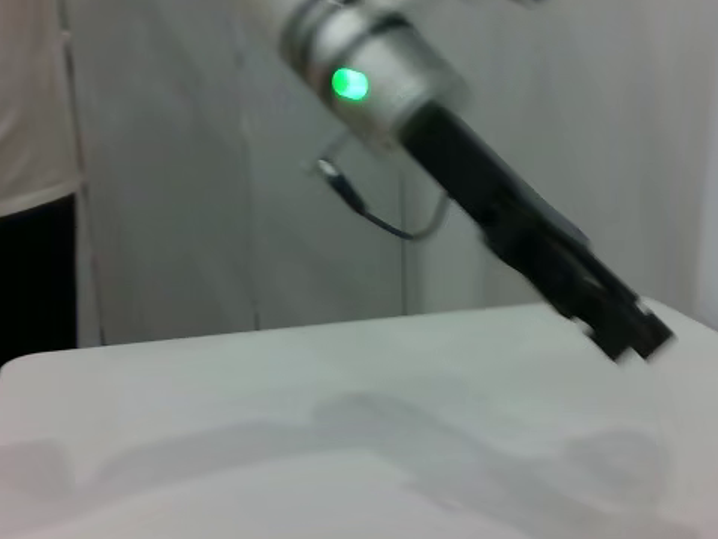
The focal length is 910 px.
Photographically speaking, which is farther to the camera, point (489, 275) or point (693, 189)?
point (489, 275)

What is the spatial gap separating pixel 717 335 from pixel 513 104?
735mm

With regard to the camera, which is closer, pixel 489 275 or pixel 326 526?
pixel 326 526

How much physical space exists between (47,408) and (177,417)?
0.10m

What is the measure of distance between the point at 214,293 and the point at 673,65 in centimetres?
114.6

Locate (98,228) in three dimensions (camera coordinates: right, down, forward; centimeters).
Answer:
(-52.7, -8.2, 187.1)

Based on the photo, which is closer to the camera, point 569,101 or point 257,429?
point 257,429

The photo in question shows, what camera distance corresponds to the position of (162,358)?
2.511 feet

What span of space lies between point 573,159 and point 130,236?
3.194 ft

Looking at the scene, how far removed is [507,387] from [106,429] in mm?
295

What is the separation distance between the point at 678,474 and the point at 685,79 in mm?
644

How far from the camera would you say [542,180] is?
4.583 feet

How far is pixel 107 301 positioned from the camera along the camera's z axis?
1912mm

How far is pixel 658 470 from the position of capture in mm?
569

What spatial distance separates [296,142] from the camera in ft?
6.21

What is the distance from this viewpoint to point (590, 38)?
1.24 meters

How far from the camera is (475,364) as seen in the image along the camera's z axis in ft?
2.43

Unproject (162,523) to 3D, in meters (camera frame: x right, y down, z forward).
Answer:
(-0.111, 0.143, 0.520)

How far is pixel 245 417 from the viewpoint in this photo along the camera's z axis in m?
0.65

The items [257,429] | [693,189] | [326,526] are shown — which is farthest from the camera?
[693,189]

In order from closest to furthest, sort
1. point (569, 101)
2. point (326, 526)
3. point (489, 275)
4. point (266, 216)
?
1. point (326, 526)
2. point (569, 101)
3. point (489, 275)
4. point (266, 216)

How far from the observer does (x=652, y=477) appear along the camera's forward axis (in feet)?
1.84

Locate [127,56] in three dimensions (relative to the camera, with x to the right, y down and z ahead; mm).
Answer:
(-451, -415, 1804)
